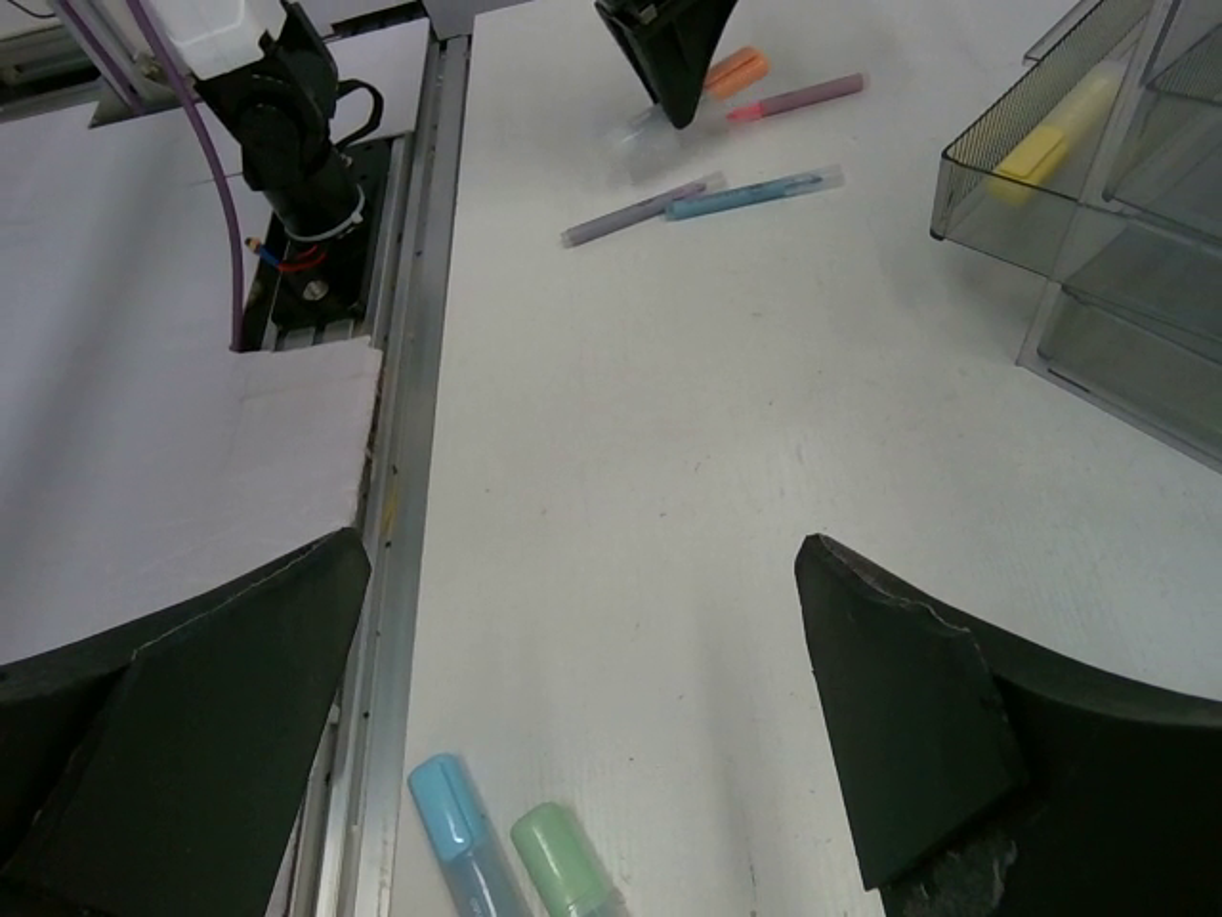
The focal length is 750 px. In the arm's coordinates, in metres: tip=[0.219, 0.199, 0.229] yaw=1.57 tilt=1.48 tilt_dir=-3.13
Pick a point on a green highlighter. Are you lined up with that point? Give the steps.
Green highlighter: pixel (564, 860)
Spot straight below the gripper: (678, 779)
Offset right in the image ≈ -0.050 m
Offset up in the image ≈ -0.031 m
Image right, in the arm's axes = (cos(yaw), sin(yaw)) = (cos(1.57), sin(1.57)) = (0.001, 1.000)
Image up, in the arm's axes = (-sin(yaw), cos(yaw)) = (-1.000, 0.001)
Move = offset right · image right + offset up · image up = -0.050 · (0.001, 1.000) + (-0.031) · (-1.000, 0.001) = (0.031, -0.050) m
Goal = tip + move = (0.219, 0.199) + (0.031, -0.050) = (0.250, 0.149) m
Distance to move = √(0.031² + (-0.050)²) = 0.059 m
Lined up (within 0.02 m)? 0.059 ≥ 0.02, so no
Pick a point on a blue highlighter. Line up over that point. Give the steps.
Blue highlighter: pixel (455, 818)
Spot straight below the gripper: (678, 779)
Offset right in the image ≈ -0.096 m
Offset up in the image ≈ -0.016 m
Image right, in the arm's axes = (cos(yaw), sin(yaw)) = (cos(1.57), sin(1.57)) = (0.001, 1.000)
Image up, in the arm's axes = (-sin(yaw), cos(yaw)) = (-1.000, 0.001)
Move = offset right · image right + offset up · image up = -0.096 · (0.001, 1.000) + (-0.016) · (-1.000, 0.001) = (0.016, -0.096) m
Goal = tip + move = (0.219, 0.199) + (0.016, -0.096) = (0.235, 0.103) m
Distance to move = √(0.016² + (-0.096)²) = 0.097 m
Lined up before the move (within 0.02 m)? 0.097 ≥ 0.02, so no
